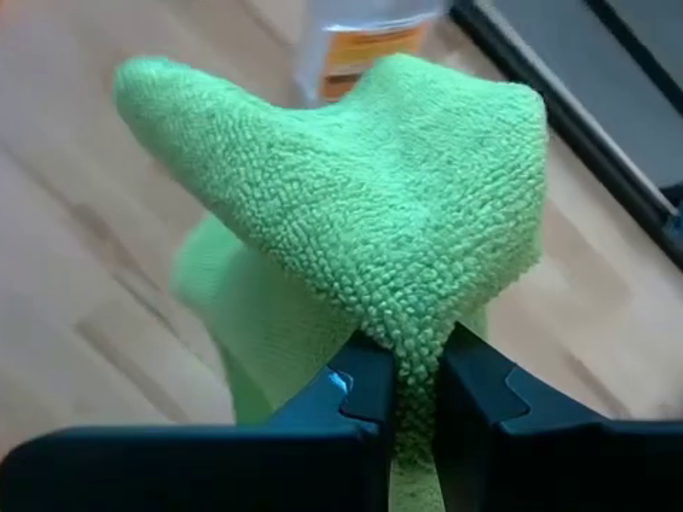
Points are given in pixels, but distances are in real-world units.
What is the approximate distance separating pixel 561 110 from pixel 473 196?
0.38 m

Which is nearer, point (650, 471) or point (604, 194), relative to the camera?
point (650, 471)

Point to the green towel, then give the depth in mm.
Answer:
(409, 347), 84 mm

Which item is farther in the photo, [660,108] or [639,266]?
[660,108]

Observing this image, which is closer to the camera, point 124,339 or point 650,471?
point 650,471

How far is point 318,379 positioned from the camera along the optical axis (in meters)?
0.07

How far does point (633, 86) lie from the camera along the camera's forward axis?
58.21 inches

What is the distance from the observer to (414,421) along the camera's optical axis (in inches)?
3.42

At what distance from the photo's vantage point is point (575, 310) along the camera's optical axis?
0.41m

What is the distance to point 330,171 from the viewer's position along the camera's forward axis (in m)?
0.11

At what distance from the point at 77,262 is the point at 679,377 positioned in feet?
1.73

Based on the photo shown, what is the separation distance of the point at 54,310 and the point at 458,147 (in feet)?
1.12

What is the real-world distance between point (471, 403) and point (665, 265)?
465mm

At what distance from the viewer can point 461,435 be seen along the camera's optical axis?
72mm

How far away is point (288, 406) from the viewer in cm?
6.3

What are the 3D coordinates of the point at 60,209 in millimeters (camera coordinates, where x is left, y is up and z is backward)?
(207, 34, -354)

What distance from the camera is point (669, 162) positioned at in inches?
57.71

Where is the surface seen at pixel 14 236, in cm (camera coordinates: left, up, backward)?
(23.5, 1.4, -34.8)
